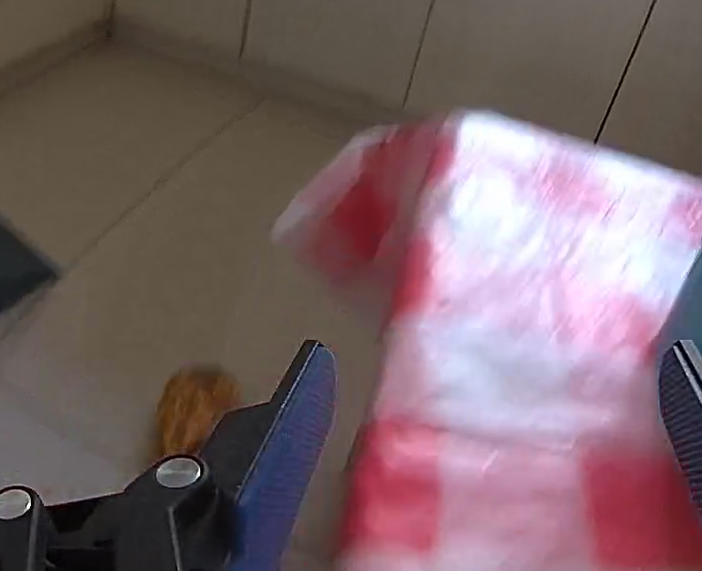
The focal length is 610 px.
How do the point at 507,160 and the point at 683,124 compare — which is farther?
the point at 683,124

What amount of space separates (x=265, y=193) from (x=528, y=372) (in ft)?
2.707

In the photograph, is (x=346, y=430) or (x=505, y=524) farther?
(x=346, y=430)

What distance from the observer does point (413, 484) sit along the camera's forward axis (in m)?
0.208

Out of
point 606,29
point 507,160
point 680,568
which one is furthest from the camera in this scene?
point 606,29

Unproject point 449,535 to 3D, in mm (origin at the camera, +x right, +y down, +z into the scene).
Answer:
(29, 85, 195)

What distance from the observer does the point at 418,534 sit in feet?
0.635

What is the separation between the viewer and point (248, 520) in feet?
0.264

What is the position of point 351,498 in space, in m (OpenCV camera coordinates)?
(-0.002, 0.073, 0.203)

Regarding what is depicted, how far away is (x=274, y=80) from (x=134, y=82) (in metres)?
0.309

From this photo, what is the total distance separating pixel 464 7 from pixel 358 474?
987mm

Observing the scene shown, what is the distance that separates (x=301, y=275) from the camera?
904 millimetres

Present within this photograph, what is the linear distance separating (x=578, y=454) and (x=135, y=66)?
1.298 meters

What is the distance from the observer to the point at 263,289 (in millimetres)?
872

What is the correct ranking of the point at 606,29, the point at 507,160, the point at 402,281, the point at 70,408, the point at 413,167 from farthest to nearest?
the point at 606,29 → the point at 70,408 → the point at 413,167 → the point at 507,160 → the point at 402,281

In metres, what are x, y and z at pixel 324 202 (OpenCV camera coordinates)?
(-0.021, -0.062, 0.466)

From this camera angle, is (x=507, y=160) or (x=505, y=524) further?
(x=507, y=160)

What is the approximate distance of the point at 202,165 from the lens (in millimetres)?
1050

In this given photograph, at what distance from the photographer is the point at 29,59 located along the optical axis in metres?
1.106

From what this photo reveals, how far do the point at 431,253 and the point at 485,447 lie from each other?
11.2 centimetres

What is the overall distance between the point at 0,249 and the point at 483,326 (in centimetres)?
78.8

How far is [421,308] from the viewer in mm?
274

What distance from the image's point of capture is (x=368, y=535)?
7.51 inches
